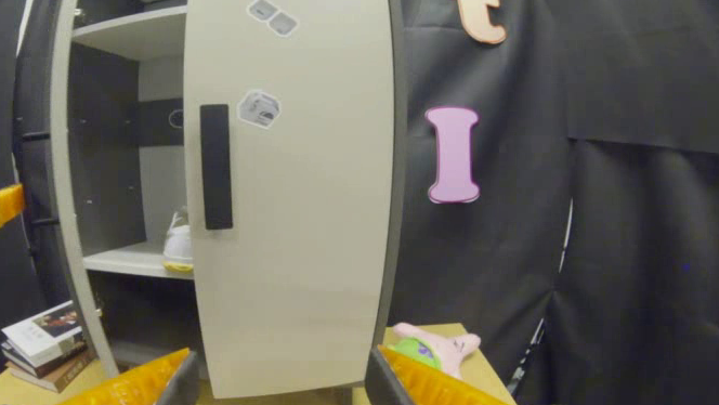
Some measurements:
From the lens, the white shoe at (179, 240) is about four hundred forty-two millimetres away.
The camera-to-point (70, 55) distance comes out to three hundred sixty-two millimetres.
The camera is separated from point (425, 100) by nine hundred forty-seven millimetres.
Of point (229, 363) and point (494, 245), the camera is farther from point (494, 245).
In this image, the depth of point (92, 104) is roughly four hundred fifty-seven millimetres.
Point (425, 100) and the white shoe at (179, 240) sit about seven hundred eighty-two millimetres from each other.
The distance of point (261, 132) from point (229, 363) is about three hundred sixty-six millimetres.
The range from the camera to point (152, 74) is six hundred thirty-one millimetres.
